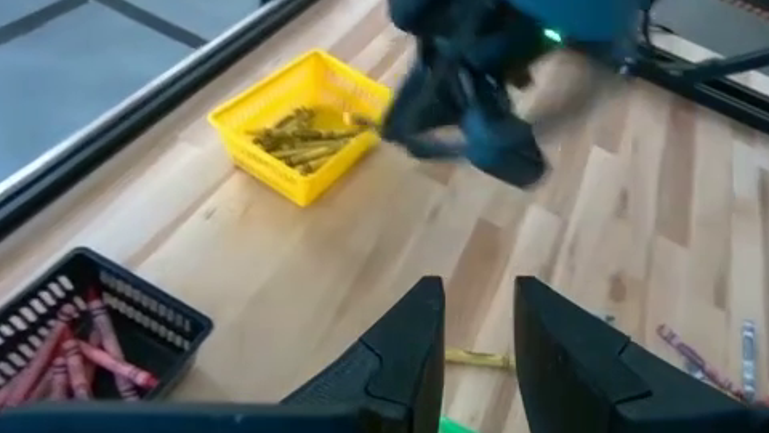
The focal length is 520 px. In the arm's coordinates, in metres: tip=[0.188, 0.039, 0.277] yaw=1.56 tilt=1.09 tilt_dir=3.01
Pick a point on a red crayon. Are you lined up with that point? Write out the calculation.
Red crayon: at (106, 361)
Going straight down, the gripper lands: below the image
Offset right in the image ≈ -0.172 m
Offset up in the image ≈ 0.092 m
Image right, in the arm's axes = (cos(yaw), sin(yaw)) = (cos(1.56), sin(1.56)) = (0.011, 1.000)
Image up, in the arm's axes = (-sin(yaw), cos(yaw)) = (-1.000, 0.011)
Move = offset right × image right + offset up × image up = -0.172 × (0.011, 1.000) + 0.092 × (-1.000, 0.011) = (-0.094, -0.171) m
Goal = tip + move = (0.188, 0.039) + (-0.094, -0.171) = (0.094, -0.132) m
Distance to move = √((-0.094)² + (-0.171)²) = 0.195 m
Lined up (within 0.02 m)? 0.195 ≥ 0.02, so no
